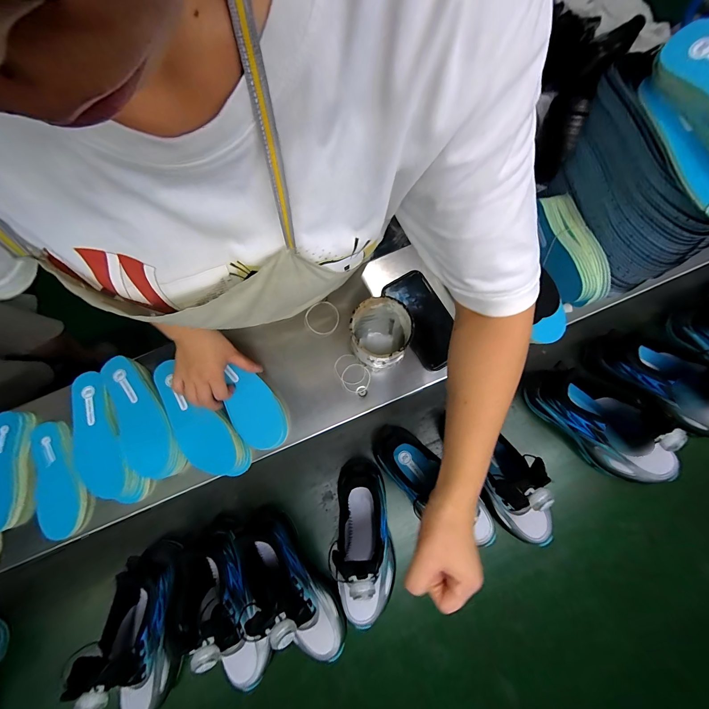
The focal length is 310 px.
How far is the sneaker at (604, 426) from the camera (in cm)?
44.0
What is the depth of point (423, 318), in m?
0.502
